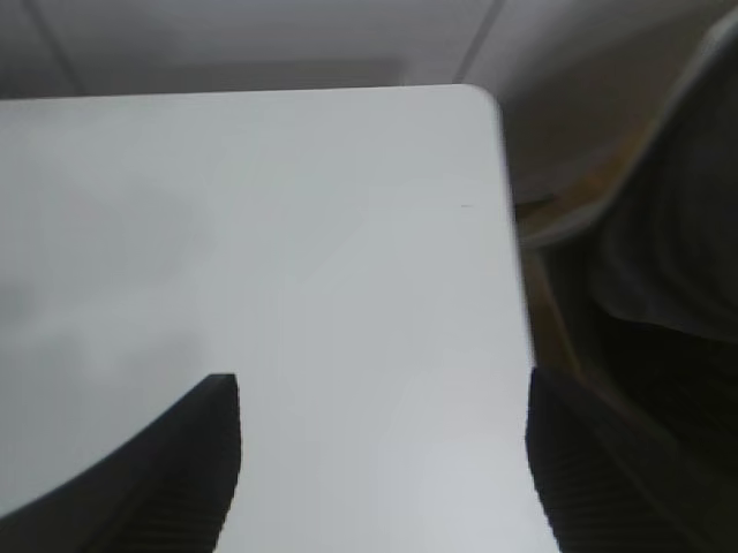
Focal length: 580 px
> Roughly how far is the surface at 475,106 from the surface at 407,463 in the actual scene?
About 28.7cm.
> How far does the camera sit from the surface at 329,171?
About 43.9cm.
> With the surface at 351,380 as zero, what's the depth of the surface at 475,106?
About 8.3cm.
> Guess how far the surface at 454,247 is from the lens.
About 43.6cm.
